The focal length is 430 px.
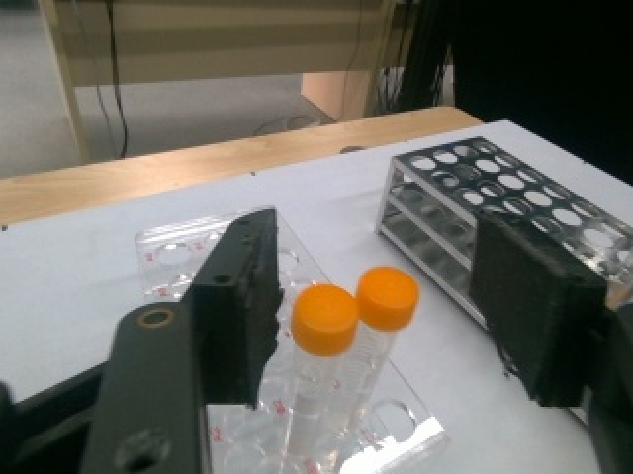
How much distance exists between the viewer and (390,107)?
1.84 metres

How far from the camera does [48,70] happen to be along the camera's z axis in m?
2.28

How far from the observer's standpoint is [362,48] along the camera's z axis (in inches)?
65.95

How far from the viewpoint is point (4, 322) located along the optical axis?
25.4cm

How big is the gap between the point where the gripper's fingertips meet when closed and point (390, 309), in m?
0.03

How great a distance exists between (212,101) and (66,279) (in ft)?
6.46

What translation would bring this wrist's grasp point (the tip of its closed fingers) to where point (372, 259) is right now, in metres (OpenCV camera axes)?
(0.030, 0.011, 0.223)

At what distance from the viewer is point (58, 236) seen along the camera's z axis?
12.40 inches

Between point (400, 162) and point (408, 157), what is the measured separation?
1.2 centimetres

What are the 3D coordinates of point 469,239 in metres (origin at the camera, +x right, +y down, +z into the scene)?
(0.103, 0.002, 0.285)

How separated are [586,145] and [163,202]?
1146mm

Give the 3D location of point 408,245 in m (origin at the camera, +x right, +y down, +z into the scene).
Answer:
(0.071, 0.007, 0.330)

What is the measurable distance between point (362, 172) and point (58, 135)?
176.8 centimetres

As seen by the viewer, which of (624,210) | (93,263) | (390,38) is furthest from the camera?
(390,38)

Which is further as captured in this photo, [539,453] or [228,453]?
[539,453]

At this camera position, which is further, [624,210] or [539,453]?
[624,210]

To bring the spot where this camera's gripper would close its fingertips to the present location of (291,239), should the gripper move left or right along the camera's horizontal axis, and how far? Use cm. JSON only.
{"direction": "left", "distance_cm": 2.8}

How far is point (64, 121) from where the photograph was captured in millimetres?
1866

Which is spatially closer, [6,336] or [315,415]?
[315,415]

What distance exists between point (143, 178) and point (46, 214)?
0.287 ft

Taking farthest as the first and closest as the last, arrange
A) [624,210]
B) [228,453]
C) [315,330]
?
1. [624,210]
2. [228,453]
3. [315,330]

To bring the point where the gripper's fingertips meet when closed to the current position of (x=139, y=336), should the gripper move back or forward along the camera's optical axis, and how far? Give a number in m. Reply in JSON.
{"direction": "back", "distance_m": 0.045}

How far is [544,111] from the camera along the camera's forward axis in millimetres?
1190

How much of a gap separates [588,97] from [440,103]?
595 millimetres

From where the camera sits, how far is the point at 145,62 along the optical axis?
1.37 m

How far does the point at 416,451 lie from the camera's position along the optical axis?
151mm

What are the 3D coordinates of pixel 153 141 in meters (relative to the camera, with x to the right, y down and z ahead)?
(-0.649, -0.383, 1.727)
